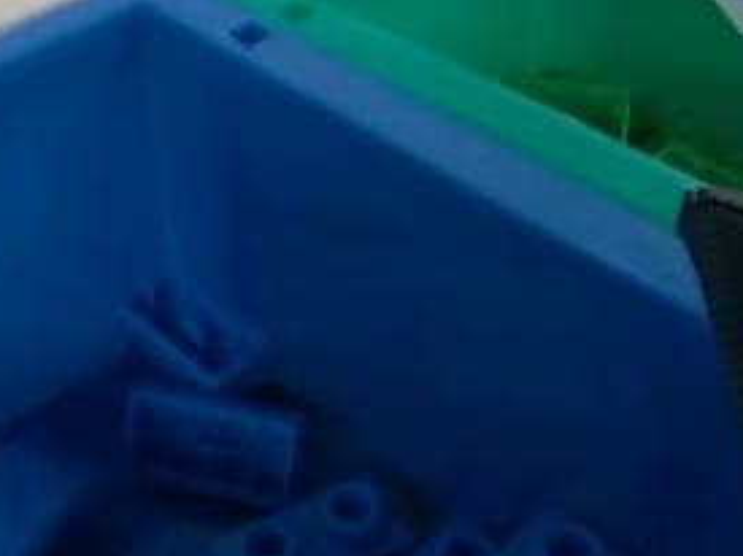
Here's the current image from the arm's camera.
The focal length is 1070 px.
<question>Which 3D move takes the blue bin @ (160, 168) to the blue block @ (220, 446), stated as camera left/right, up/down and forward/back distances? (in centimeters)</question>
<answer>right by 1.2 / down by 5.0 / back by 1.4</answer>
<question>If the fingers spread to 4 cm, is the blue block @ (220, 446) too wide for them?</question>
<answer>no</answer>
